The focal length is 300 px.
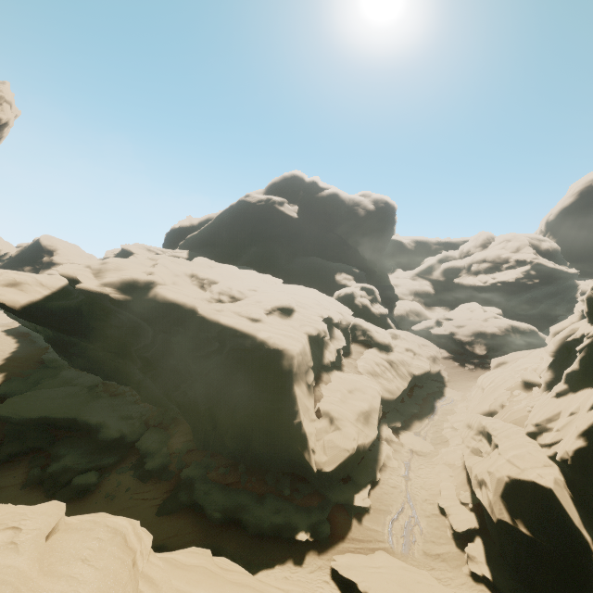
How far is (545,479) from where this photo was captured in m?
14.2

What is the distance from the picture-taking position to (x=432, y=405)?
3167 centimetres

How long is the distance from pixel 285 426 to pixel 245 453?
2.96m

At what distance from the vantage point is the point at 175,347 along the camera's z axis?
77.0ft

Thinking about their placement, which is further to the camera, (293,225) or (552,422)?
(293,225)

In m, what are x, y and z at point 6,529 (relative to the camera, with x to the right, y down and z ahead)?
(-4.84, 3.89, 4.95)

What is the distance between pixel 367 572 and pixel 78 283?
1107 inches

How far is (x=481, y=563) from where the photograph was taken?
1514cm

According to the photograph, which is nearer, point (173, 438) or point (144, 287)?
point (173, 438)

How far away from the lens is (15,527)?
5.02 meters

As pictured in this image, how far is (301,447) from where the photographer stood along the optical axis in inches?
737

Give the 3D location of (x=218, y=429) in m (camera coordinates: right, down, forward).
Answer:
(-5.19, 8.82, 19.67)

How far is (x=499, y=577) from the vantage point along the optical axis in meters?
14.4

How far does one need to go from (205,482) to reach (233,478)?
5.94 ft

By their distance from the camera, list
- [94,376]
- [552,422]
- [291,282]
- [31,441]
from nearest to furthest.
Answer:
[552,422] < [31,441] < [94,376] < [291,282]

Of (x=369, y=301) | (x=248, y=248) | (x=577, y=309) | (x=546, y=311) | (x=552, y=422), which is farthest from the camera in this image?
(x=546, y=311)

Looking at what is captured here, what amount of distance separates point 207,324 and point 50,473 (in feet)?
56.2

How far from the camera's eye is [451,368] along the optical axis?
42.6 m

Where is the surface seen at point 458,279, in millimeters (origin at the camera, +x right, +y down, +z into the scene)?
(41750, -4426, 76562)

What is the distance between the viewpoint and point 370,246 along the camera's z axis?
7044cm

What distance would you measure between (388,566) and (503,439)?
32.5 feet

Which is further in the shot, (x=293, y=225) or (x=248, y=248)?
(x=293, y=225)

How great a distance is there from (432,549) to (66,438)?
3048cm
